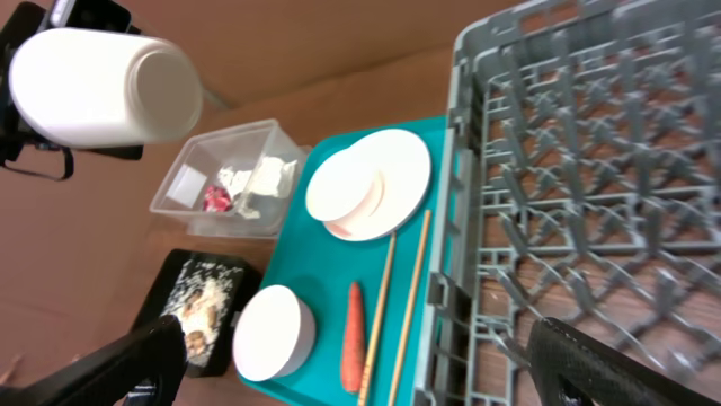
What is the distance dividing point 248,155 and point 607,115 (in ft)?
2.08

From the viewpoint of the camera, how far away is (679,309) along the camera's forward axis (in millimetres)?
291

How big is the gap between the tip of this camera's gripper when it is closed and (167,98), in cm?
23.1

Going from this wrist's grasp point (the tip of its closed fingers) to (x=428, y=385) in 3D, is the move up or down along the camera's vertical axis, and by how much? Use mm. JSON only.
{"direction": "down", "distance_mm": 108}

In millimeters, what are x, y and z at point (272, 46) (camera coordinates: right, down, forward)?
(-175, -318, 749)

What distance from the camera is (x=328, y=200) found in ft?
1.71

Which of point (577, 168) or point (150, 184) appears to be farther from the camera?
point (150, 184)

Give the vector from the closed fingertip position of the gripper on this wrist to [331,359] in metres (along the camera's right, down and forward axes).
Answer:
(-0.031, 0.160, 0.355)

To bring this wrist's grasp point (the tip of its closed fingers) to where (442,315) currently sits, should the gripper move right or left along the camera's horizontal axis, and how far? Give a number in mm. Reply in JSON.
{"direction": "right", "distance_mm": 75}

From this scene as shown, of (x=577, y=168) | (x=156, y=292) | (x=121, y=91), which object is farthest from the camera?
(x=156, y=292)

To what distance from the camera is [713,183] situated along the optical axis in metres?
0.31

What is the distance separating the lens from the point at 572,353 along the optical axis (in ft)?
0.25

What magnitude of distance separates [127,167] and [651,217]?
3.417ft

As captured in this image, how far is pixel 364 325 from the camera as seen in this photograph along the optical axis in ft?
1.46

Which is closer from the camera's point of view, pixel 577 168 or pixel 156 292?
pixel 577 168

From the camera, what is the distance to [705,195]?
0.997 feet

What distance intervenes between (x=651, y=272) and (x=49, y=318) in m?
1.06

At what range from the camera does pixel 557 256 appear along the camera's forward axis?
35.7cm

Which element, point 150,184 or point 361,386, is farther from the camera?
point 150,184

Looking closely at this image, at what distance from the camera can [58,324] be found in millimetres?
800

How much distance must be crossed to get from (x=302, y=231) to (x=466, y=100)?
32.0cm

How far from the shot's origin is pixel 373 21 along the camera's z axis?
0.62 m

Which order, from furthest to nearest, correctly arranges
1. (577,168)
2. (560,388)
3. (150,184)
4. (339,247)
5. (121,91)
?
(150,184)
(339,247)
(577,168)
(121,91)
(560,388)

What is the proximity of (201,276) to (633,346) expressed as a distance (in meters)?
0.66

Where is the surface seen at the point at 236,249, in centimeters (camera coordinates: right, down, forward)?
(-22.6, 9.0, 68.0)

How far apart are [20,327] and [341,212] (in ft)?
2.53

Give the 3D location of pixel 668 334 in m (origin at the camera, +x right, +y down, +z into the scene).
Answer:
(0.245, 0.105, 0.285)
